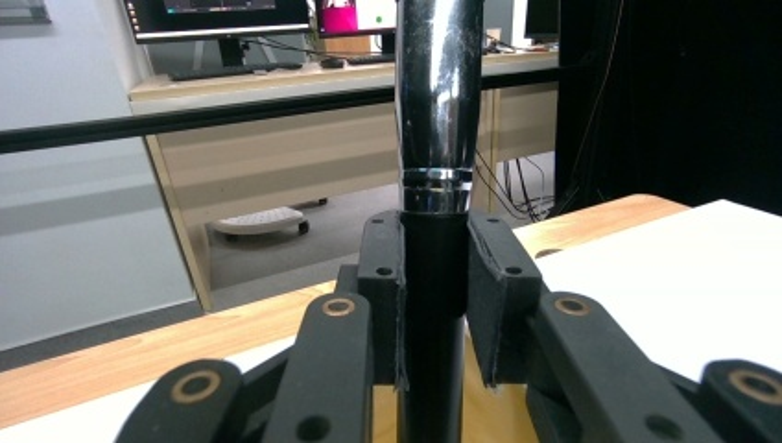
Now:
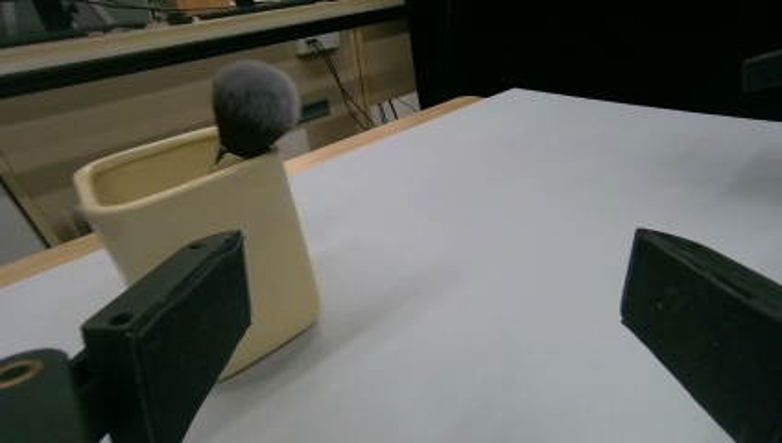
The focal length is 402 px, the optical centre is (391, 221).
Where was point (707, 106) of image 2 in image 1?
out of view
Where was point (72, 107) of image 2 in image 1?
[229, 136]
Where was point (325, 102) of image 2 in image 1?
hidden
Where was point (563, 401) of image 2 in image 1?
out of view
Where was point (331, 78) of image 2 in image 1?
hidden
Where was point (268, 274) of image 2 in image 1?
out of view
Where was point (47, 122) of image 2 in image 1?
[206, 147]
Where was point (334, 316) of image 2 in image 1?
out of view
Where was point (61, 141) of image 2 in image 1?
[214, 164]
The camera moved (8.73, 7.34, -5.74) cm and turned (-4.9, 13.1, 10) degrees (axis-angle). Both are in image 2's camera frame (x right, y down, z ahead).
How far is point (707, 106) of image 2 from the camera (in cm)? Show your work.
In image 1: out of view, so can't triangulate
Estimated depth ~ 88.9 cm
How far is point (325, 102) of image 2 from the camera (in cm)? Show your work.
In image 1: hidden, so can't triangulate
Estimated depth ~ 160.8 cm
